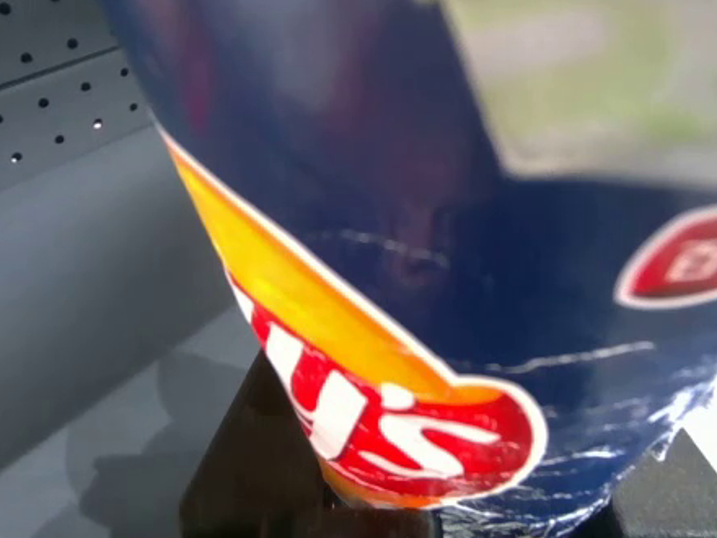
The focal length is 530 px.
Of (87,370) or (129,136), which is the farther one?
(129,136)

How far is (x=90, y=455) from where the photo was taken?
0.217m

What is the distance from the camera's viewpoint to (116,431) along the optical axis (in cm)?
22.4

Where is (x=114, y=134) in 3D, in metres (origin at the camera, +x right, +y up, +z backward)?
(-0.155, 0.086, -0.350)

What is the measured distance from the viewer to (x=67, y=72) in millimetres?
308

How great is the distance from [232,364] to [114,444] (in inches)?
2.27

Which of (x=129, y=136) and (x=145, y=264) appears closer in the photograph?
(x=145, y=264)

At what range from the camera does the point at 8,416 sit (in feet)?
0.729

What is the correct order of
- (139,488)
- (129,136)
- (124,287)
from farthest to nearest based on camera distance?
(129,136) → (124,287) → (139,488)

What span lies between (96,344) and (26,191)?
0.397ft

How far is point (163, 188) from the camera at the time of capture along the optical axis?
0.324 meters

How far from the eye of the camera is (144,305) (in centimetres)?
26.6

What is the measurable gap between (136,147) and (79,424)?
18.6 cm

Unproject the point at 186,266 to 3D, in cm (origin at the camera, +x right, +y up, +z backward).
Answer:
(-8.9, 0.1, -28.4)

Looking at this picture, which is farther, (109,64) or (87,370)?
(109,64)

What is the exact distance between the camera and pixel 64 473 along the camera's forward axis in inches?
8.31

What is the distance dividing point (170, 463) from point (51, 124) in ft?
0.699

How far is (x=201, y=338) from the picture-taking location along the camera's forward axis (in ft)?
0.846

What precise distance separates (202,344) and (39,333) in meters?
0.072

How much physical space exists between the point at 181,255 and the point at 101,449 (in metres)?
0.107

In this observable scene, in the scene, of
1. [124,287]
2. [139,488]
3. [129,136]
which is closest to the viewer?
[139,488]

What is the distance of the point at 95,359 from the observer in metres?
0.244

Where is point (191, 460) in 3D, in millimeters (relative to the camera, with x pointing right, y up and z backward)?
(-68, -79, -220)
